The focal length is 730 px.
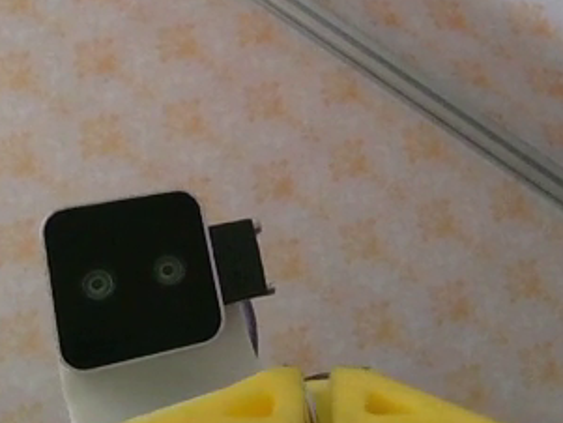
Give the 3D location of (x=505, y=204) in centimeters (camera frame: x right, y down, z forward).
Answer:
(27.0, -0.8, 86.9)

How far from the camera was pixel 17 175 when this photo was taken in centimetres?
80.9

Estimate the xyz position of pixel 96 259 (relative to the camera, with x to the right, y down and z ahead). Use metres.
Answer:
(-0.047, 0.012, 0.192)

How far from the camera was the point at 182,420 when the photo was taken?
0.259 ft

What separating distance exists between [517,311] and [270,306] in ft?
0.940

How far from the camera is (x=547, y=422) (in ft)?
2.730

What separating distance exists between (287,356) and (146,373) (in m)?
0.633

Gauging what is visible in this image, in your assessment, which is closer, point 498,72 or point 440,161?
point 498,72

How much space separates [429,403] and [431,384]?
776 mm

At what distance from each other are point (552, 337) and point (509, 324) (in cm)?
5.4

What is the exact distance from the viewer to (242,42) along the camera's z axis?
34.00 inches

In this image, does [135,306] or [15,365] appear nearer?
[135,306]

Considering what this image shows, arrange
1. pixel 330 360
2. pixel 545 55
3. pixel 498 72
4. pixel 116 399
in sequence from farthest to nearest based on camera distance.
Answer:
pixel 330 360 → pixel 498 72 → pixel 545 55 → pixel 116 399

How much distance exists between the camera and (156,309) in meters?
0.192

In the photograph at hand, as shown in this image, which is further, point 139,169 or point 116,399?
point 139,169

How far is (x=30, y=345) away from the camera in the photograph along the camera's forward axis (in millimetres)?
783

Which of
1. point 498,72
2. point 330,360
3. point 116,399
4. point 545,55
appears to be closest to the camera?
point 116,399

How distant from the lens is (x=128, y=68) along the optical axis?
843mm

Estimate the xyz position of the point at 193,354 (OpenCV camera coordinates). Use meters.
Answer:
(-0.022, 0.036, 0.193)

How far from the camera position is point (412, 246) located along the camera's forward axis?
84.8 centimetres

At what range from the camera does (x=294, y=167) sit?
2.778ft

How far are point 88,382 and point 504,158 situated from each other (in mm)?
748
